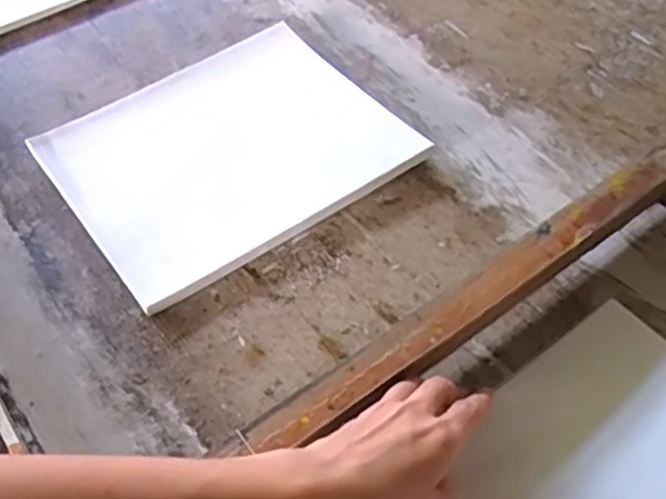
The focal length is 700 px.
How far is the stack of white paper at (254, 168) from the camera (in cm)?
59.1
